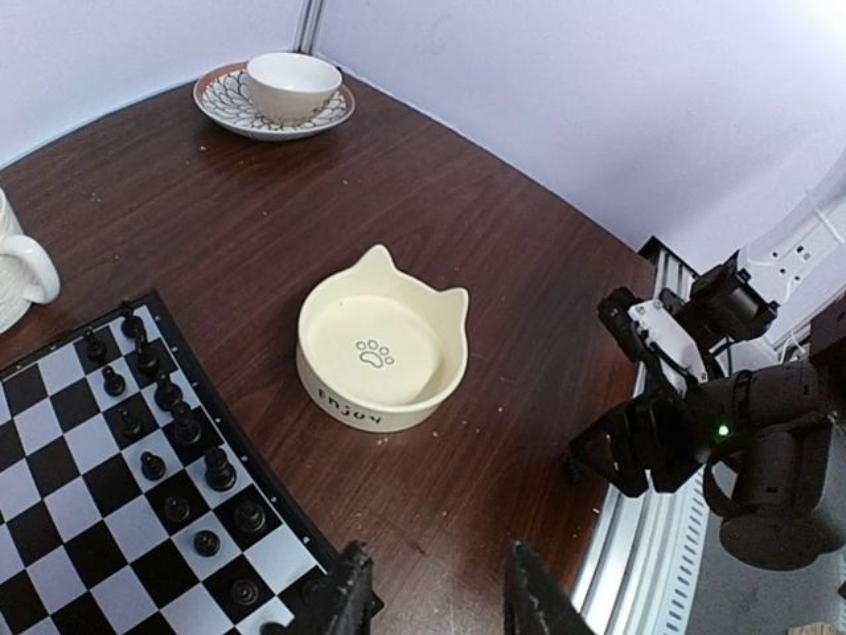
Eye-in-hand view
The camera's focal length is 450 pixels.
<question>is the white bowl near (384,338) thinner than 9.4 centimeters across
(yes/no)</question>
<answer>no</answer>
<question>Next, the distance between the board near (95,558) and the white bowl near (384,338). (Unit: centimeters)</question>
<answer>26.2 centimeters</answer>
